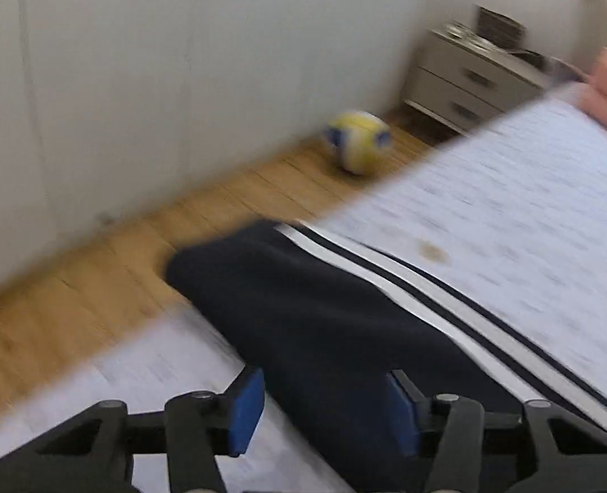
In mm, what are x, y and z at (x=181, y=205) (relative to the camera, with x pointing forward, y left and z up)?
(1146, 339, 115)

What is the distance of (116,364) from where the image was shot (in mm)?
183

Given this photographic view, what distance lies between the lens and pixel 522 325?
0.238 meters

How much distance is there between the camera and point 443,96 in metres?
1.473

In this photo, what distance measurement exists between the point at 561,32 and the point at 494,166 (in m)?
1.511

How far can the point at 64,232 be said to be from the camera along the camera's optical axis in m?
0.914

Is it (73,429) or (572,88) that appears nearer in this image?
(73,429)

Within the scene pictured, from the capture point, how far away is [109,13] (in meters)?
0.673

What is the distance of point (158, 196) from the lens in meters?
1.082

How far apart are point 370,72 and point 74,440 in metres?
1.487

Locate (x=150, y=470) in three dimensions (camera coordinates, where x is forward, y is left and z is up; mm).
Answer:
(142, 62, -86)

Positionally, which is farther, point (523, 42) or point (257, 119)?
point (523, 42)

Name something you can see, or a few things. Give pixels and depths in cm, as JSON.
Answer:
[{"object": "wooden floor", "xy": [45, 305], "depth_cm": 85.2}, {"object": "striped sleeve", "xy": [327, 305], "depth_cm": 20.2}]

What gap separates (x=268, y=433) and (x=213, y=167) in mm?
1075

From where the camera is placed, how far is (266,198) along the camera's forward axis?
122.9 cm

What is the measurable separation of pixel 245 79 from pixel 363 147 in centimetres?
46.7

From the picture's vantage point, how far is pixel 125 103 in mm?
838
